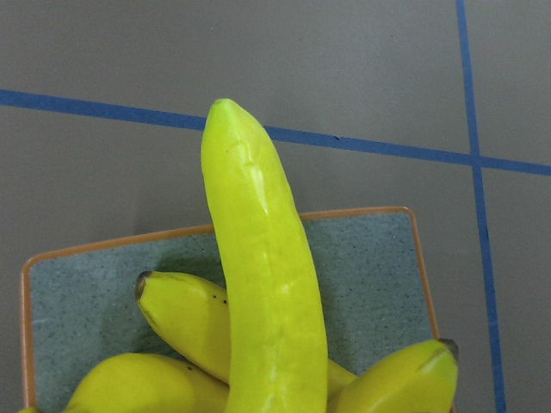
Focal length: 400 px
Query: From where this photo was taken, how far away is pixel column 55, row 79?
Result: Depth: 25.1 centimetres.
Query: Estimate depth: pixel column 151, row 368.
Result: Estimated at 16.1 centimetres.
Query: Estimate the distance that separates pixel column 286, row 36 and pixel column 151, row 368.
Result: Close to 25.5 centimetres.
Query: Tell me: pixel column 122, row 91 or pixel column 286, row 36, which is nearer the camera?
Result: Pixel column 122, row 91 sits closer.
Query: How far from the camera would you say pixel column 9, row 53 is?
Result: About 24.5 centimetres from the camera.
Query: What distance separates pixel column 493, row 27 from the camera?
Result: That's 38.8 centimetres.
